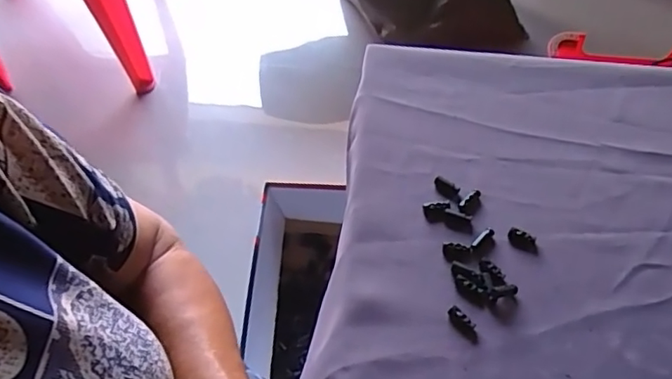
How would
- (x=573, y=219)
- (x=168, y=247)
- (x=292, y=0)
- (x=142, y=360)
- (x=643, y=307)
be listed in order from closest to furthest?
(x=142, y=360) < (x=168, y=247) < (x=643, y=307) < (x=573, y=219) < (x=292, y=0)

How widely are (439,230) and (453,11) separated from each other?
1.116m

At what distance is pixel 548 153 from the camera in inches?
20.18

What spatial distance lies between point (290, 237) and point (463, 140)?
0.599 meters

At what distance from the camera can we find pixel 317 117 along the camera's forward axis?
57.37 inches

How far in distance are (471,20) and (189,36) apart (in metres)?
1.241

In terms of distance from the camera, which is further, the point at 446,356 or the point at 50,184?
the point at 446,356

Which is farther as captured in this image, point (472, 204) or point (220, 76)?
point (220, 76)

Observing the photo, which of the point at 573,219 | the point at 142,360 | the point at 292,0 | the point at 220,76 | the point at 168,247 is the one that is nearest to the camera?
the point at 142,360

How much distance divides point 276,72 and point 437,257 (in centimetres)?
101.2

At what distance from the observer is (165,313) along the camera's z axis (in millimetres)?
348

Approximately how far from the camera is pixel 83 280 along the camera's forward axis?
0.902 feet

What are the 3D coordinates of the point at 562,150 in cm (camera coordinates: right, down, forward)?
(22.2, -3.8, 51.4)

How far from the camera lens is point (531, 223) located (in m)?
0.472

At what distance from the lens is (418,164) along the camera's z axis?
0.510 metres

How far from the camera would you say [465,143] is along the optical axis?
1.718ft

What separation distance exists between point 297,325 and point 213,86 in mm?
1605

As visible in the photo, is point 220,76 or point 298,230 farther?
point 220,76

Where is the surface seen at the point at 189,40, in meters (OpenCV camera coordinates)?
(-0.568, -0.586, 2.253)

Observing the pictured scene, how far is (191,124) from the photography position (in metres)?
1.956

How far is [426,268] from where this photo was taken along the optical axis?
17.91 inches

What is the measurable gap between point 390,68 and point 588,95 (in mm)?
211

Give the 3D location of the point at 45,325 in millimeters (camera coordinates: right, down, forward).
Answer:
(-119, 57, 235)
